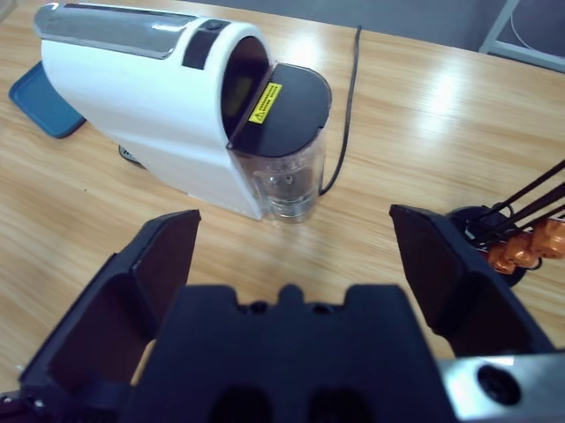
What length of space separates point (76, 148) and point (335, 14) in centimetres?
186.1

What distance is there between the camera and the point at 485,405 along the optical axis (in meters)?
0.041

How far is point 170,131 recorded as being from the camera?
0.235 meters

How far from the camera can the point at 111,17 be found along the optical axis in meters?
0.214

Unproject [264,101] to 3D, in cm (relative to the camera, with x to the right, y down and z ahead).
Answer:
(-2.3, -11.0, 23.5)

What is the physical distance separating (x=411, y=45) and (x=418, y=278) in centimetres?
53.5

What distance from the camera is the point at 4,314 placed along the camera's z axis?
36.6cm

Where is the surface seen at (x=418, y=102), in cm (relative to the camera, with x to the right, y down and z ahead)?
(20.9, -19.8, 42.5)

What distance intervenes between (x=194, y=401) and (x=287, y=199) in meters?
0.269

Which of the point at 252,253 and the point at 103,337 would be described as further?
the point at 252,253

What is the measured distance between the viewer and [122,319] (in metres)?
0.075

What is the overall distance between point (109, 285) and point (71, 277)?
1.359 feet

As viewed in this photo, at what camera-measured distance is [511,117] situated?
401 mm

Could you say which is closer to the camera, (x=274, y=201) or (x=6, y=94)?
(x=274, y=201)

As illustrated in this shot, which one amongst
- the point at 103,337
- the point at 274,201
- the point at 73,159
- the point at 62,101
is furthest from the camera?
the point at 62,101

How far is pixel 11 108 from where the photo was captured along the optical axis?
0.518m

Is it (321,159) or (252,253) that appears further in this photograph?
(252,253)

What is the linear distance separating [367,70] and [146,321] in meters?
0.515

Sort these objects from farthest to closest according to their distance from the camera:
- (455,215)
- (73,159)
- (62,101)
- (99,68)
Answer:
(62,101), (73,159), (455,215), (99,68)

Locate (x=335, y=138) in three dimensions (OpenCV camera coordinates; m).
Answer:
(0.071, -0.136, 0.416)

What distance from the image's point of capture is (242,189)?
0.288 metres

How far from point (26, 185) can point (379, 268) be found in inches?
23.50

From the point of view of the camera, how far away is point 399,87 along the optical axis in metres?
0.440
